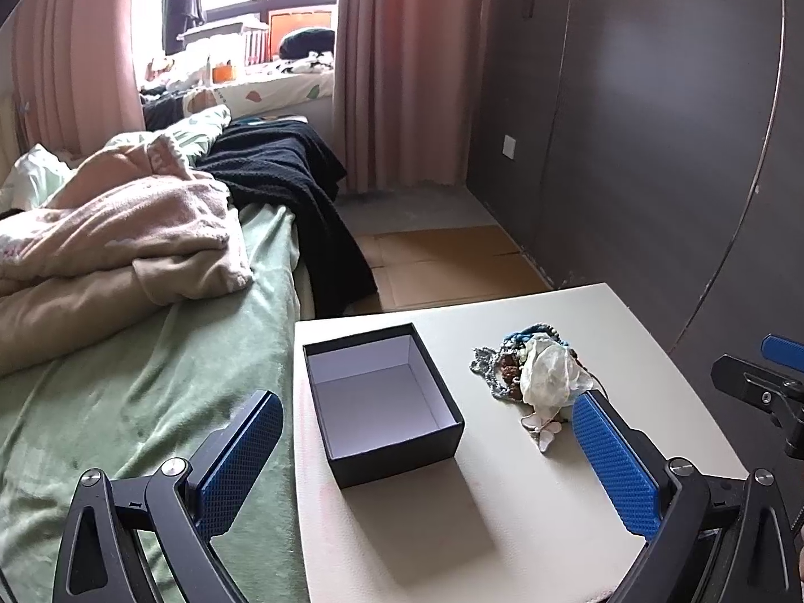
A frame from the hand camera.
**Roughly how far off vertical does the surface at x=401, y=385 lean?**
87°.

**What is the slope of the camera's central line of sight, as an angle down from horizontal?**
41°.

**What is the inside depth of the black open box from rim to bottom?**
5.5 cm.

